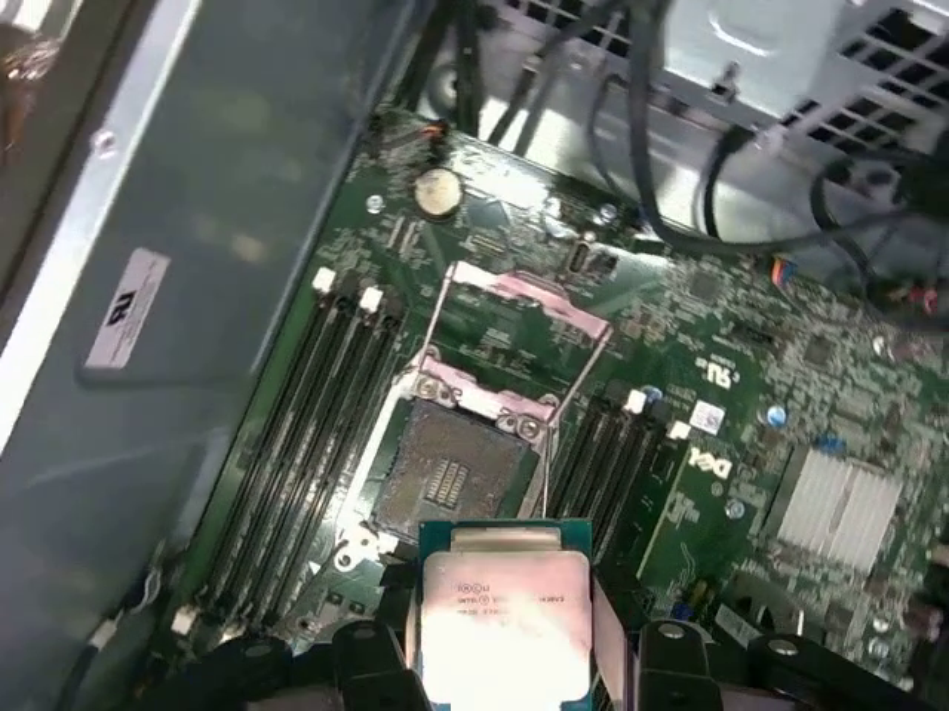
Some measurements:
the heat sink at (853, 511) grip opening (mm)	43
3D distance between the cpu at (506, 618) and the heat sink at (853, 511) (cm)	18.3
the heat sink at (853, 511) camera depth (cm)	24.6
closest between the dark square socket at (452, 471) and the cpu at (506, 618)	cpu
